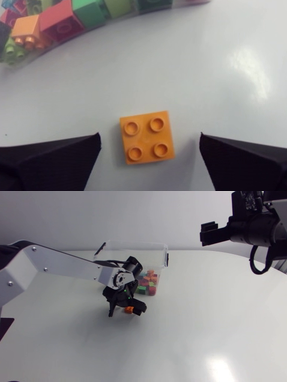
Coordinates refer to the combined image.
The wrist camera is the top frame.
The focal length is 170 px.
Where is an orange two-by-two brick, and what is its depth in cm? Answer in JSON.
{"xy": [147, 138], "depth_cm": 10.4}
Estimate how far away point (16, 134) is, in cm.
13.0
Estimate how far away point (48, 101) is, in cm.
13.2
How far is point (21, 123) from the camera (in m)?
0.13
